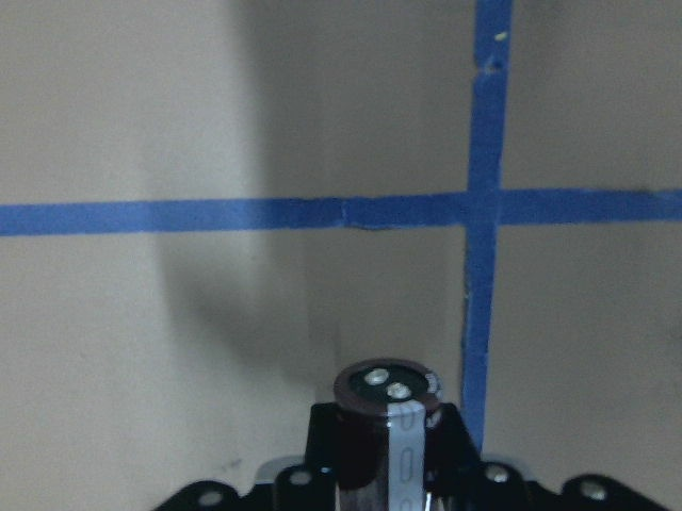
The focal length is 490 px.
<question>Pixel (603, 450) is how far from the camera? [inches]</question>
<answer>about 7 inches</answer>
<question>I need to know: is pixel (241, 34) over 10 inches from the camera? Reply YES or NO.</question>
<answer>NO</answer>
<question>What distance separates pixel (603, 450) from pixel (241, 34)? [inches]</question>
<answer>about 7 inches</answer>
